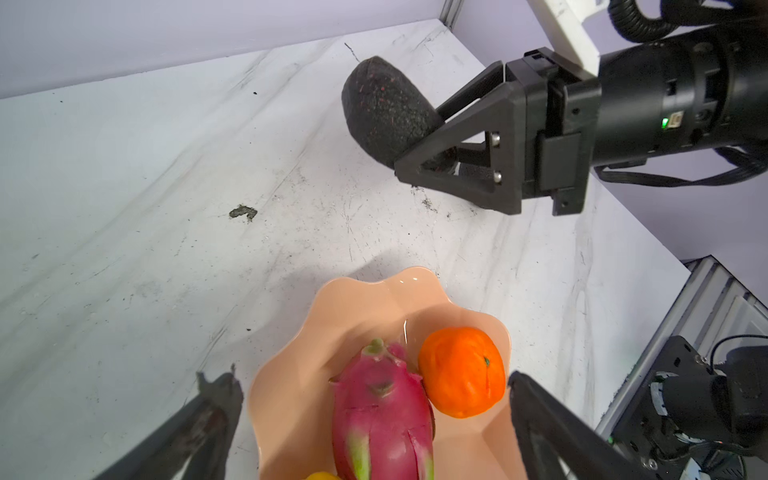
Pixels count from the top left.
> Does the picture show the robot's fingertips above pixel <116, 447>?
yes
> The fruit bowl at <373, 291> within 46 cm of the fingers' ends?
yes
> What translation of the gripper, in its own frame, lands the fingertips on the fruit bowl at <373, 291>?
left: 0.2 cm, then down: 8.6 cm, then forward: 16.5 cm
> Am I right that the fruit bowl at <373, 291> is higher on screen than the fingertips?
yes
